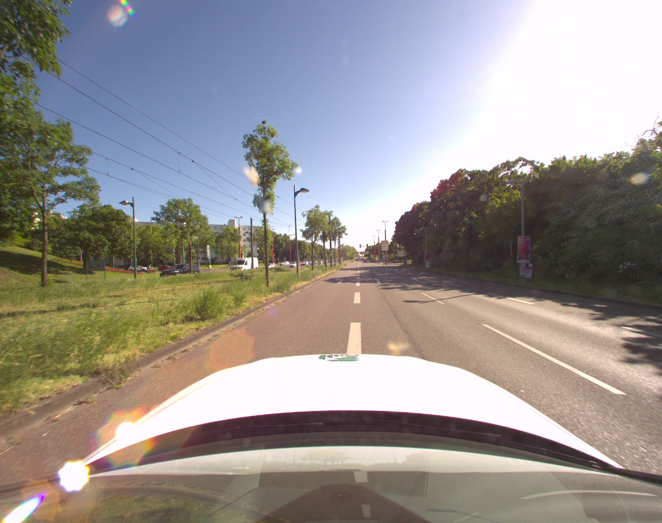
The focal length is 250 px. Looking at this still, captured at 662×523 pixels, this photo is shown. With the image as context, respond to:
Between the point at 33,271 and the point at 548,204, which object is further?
the point at 33,271

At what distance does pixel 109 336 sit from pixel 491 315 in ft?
27.4

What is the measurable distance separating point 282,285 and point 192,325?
5.58 metres

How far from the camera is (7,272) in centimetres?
2180

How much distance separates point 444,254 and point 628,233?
25628mm

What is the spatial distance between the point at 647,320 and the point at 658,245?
7262 mm

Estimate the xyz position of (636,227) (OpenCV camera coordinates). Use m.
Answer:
(15.86, -1.70, 13.05)

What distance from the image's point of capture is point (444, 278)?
20.2 metres

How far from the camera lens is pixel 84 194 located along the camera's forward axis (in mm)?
14285

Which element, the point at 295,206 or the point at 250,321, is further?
the point at 295,206

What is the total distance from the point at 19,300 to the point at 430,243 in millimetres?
43263

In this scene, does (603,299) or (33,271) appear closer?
(603,299)

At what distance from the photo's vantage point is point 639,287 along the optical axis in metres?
9.75

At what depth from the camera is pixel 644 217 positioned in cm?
1273

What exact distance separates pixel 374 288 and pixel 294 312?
6.94 metres

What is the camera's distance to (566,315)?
21.8 feet

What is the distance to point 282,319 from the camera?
21.6 ft

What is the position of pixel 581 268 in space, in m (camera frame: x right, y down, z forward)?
(13.20, 0.42, 13.28)

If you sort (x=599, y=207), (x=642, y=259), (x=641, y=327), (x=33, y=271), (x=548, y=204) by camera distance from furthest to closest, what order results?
1. (x=33, y=271)
2. (x=548, y=204)
3. (x=599, y=207)
4. (x=642, y=259)
5. (x=641, y=327)

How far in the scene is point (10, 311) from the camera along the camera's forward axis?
779 centimetres

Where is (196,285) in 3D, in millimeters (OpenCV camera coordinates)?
(-8656, 1560, 15416)

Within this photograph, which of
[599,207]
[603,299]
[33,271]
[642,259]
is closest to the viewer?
[603,299]

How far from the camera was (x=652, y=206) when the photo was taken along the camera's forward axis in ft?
40.8
